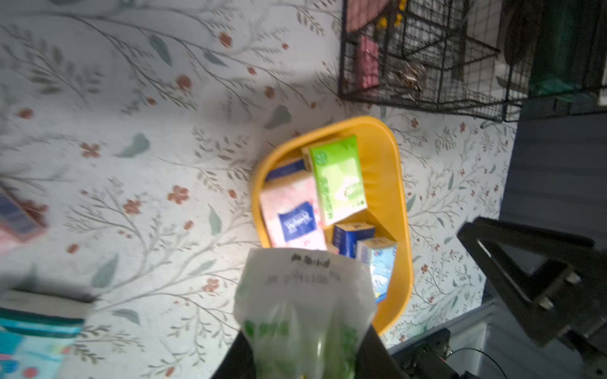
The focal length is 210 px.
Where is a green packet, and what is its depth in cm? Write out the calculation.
Location: (334, 162)
Endpoints: (329, 142), (350, 215)
Apparent size = √((350 - 329)² + (215 - 142)²) = 76 px
Actual size ≈ 7.1 cm
Distance from the camera = focal length · actual size / apparent size = 210 · 7.1 / 76 = 19.6 cm
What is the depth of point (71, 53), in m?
0.15
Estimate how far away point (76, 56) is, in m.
0.15
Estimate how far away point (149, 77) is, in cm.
17.4
